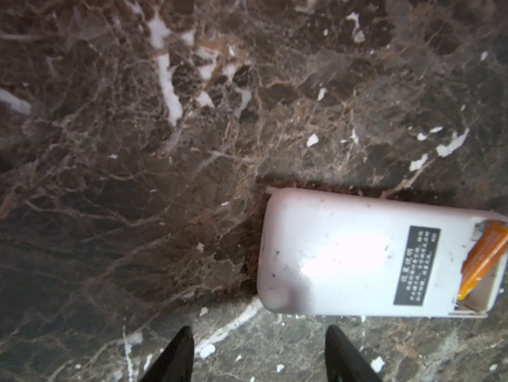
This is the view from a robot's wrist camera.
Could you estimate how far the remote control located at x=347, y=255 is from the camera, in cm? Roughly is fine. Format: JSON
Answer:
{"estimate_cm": 11}
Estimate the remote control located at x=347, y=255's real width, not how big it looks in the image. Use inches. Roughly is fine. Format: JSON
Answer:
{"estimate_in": 2}
